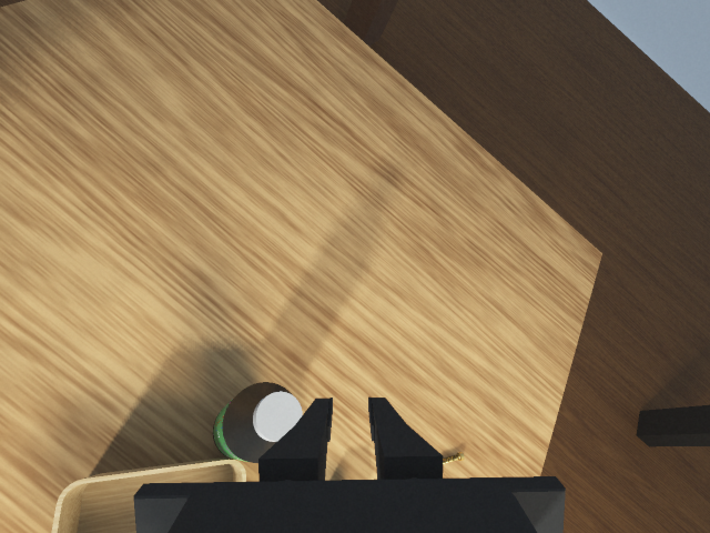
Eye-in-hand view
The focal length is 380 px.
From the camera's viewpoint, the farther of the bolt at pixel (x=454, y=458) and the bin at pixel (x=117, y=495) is the bolt.
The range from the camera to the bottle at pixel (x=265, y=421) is 24.3 cm.
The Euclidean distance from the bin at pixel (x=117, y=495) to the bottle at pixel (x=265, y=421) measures 20.7 cm.
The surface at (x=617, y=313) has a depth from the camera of 182.2 cm.
